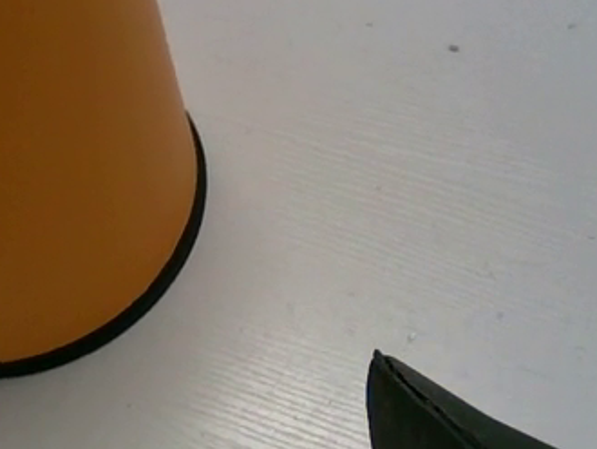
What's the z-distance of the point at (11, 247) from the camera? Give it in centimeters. 27.8
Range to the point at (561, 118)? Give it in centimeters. 44.3
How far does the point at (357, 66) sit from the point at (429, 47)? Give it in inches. 1.8
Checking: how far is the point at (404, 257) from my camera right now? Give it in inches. 15.6
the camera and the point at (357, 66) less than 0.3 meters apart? No.
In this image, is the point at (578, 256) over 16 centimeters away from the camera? Yes.
